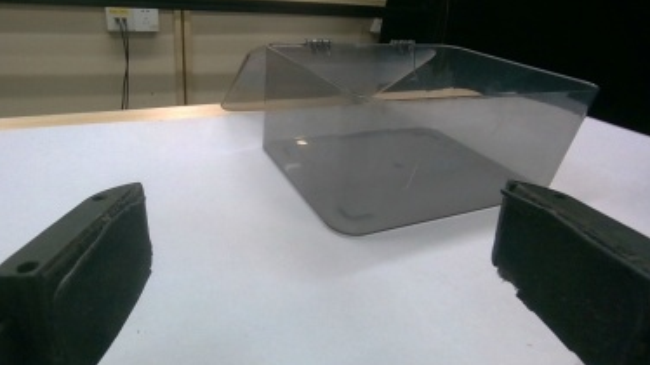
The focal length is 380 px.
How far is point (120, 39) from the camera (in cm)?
131.1
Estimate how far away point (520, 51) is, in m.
1.32
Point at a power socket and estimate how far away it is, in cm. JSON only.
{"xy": [141, 18], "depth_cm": 129.8}
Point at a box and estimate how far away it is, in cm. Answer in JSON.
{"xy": [407, 124], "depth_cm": 22.5}
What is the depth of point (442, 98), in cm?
22.5
